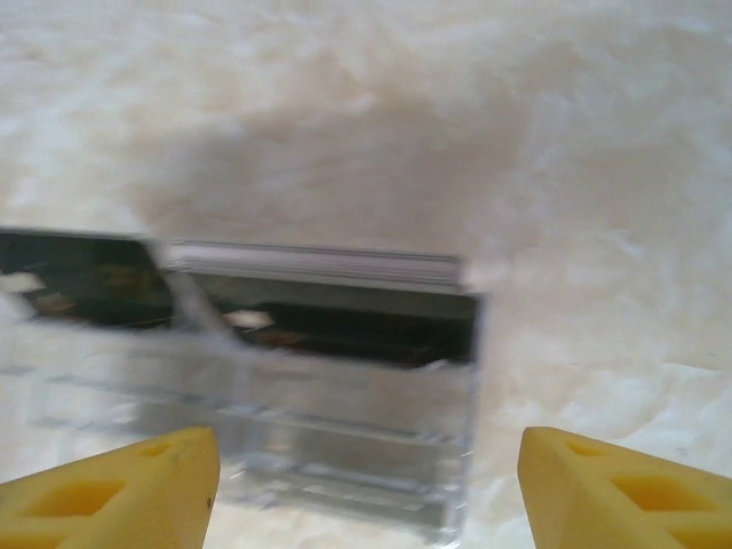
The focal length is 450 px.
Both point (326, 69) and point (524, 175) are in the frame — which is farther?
point (326, 69)

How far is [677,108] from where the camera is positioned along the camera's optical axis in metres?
0.223

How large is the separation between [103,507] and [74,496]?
0.013 meters

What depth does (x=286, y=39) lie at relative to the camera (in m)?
0.279

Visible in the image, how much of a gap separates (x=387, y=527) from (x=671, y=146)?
234 millimetres

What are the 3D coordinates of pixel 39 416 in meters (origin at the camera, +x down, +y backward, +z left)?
(0.084, -0.271, 0.199)

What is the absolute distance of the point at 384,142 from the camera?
0.253 meters

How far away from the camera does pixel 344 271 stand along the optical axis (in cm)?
12.4

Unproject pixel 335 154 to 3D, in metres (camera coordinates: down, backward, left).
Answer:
(-0.071, -0.258, 0.017)

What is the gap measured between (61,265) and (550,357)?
212 millimetres

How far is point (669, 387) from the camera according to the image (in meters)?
0.203

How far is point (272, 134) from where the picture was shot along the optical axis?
0.269 m

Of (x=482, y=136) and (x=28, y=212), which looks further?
(x=28, y=212)

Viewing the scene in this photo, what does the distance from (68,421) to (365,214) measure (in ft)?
0.709

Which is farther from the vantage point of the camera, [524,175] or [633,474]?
[524,175]

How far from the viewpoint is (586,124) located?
0.231m

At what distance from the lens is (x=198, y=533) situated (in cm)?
8.6

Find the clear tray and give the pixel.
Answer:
[343,445]
